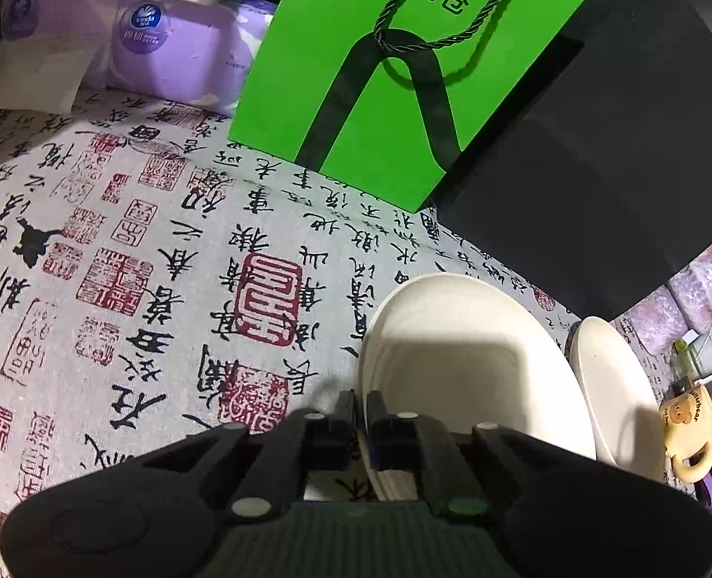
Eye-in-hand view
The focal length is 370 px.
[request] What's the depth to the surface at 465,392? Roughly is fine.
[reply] approx. 0.22 m
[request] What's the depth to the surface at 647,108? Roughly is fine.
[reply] approx. 0.21 m
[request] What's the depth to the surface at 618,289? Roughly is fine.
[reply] approx. 0.34 m
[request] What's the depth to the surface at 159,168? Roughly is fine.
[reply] approx. 0.21 m
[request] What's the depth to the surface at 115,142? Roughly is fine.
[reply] approx. 0.21 m
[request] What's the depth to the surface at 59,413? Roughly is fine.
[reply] approx. 0.11 m
